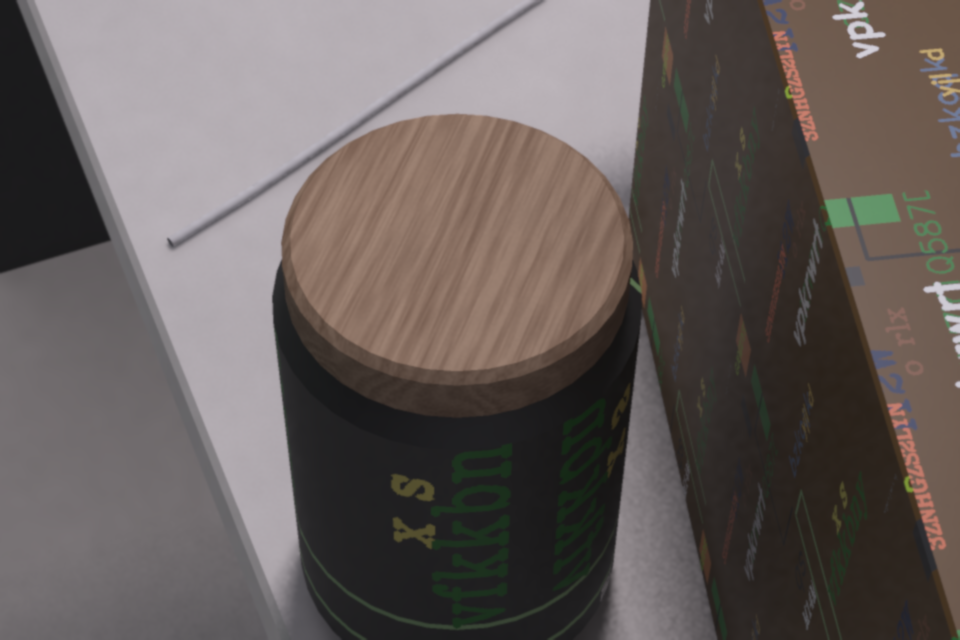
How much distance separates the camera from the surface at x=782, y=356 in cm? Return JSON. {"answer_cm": 41.4}
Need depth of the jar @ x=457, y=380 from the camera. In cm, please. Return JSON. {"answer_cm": 40.8}
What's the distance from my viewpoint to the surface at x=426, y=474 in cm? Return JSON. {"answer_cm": 42.9}
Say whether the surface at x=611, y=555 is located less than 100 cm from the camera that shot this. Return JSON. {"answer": true}
